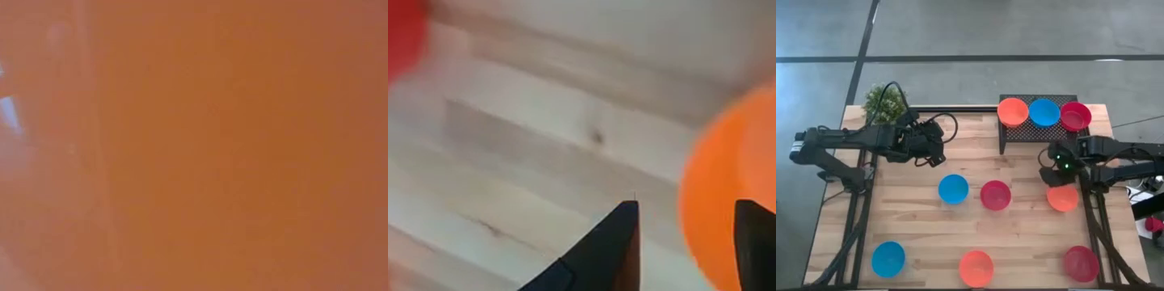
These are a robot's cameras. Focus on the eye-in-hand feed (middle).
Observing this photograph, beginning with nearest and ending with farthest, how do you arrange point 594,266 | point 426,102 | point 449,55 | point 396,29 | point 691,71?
1. point 594,266
2. point 691,71
3. point 396,29
4. point 449,55
5. point 426,102

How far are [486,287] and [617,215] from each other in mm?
276

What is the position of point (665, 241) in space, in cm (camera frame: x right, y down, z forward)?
(4.5, 5.1, 23.7)

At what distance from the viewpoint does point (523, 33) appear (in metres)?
0.21

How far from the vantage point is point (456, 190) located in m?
0.30

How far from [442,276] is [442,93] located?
0.17 metres

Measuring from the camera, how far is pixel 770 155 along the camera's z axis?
0.18 m

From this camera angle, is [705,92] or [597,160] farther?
[597,160]

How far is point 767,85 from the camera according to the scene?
169 millimetres

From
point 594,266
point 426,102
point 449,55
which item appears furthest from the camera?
point 426,102

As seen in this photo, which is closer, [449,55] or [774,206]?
[774,206]

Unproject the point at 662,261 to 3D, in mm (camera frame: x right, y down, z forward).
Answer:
(45, 64, 245)

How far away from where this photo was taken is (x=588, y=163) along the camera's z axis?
235 millimetres

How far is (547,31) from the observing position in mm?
208

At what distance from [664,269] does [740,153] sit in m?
0.09

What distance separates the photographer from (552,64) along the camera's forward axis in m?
0.21

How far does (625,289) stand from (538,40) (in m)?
0.15

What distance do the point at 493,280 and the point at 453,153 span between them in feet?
0.35

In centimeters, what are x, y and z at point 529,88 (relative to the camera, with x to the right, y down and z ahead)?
(-2.5, -2.8, 22.9)

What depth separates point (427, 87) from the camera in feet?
0.87

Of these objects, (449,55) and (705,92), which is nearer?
(705,92)

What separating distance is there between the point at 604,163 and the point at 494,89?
68 mm

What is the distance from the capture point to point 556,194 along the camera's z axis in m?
0.26
